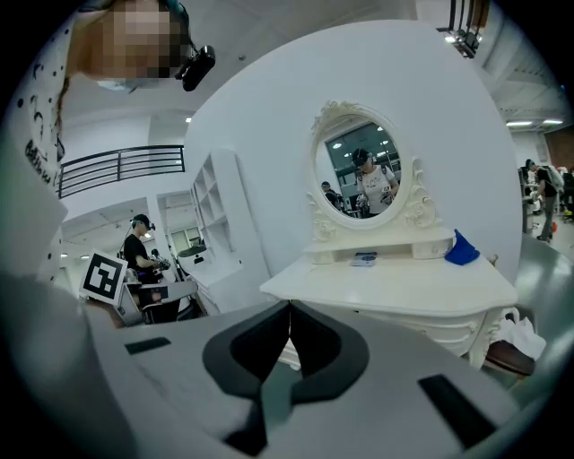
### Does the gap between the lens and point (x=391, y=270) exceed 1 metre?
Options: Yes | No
No

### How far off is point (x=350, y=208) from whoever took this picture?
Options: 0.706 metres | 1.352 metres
0.706 metres

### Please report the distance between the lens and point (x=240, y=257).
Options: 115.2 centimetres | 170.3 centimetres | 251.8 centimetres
115.2 centimetres

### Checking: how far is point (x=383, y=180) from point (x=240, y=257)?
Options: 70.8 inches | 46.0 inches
46.0 inches

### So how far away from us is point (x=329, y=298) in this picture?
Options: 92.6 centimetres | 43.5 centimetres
43.5 centimetres

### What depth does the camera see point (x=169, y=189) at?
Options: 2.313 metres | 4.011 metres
2.313 metres

